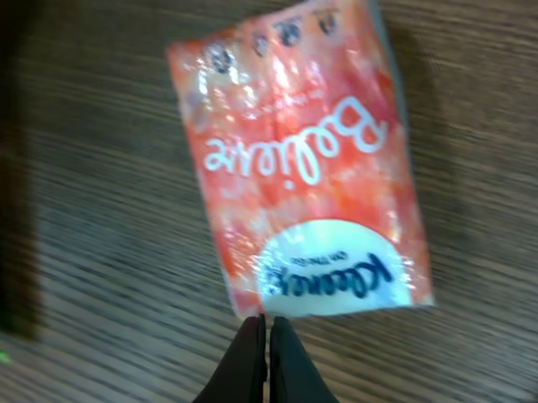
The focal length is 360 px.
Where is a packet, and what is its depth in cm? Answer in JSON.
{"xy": [286, 82], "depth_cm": 7.8}
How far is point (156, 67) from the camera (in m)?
0.119
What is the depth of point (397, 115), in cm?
7.6
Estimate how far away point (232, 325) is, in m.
0.131
